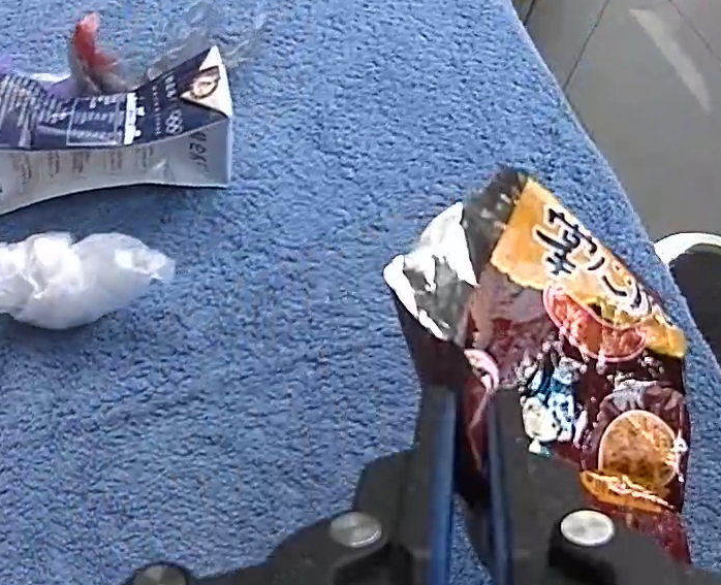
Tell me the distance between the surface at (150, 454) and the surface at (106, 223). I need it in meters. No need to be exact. Approximately 0.10 m.
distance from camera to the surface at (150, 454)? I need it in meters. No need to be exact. Maybe 0.21 m.
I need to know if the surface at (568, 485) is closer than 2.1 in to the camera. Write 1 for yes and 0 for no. 0
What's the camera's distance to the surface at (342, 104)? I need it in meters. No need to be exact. Its depth is about 0.31 m.
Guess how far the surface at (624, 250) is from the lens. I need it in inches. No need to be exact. The surface at (624, 250) sits about 11 in away.
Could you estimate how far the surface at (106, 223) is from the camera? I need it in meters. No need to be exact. It's roughly 0.26 m from the lens.
